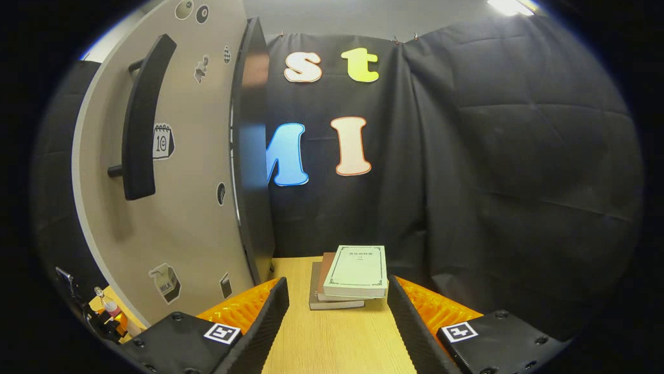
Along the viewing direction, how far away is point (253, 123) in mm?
Close to 479mm.
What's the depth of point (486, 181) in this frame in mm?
Maybe 596mm.
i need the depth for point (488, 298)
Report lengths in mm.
538mm.
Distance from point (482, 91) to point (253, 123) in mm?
799mm
